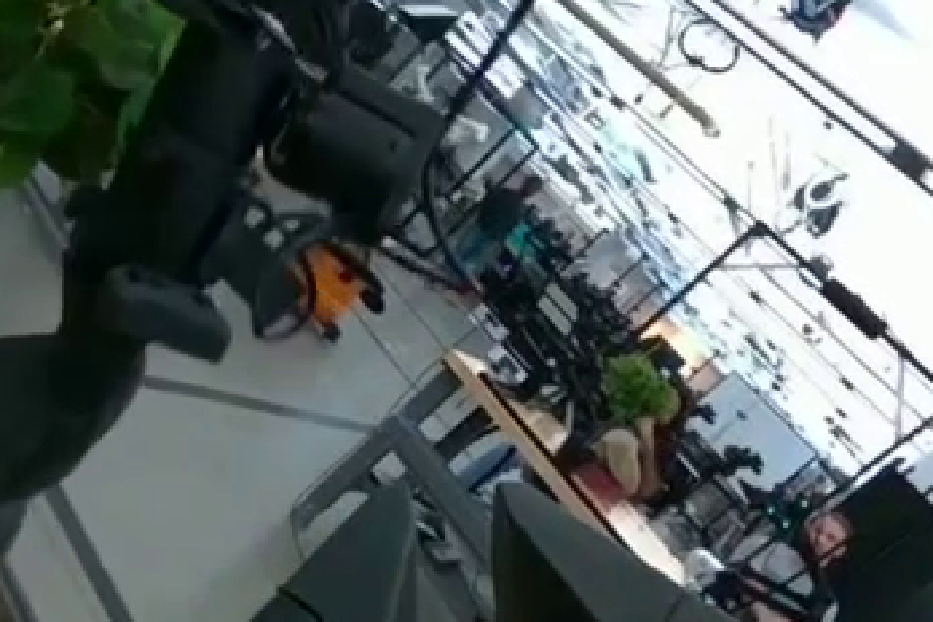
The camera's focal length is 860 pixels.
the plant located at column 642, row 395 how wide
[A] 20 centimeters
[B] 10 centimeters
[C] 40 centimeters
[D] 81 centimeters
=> [A] 20 centimeters
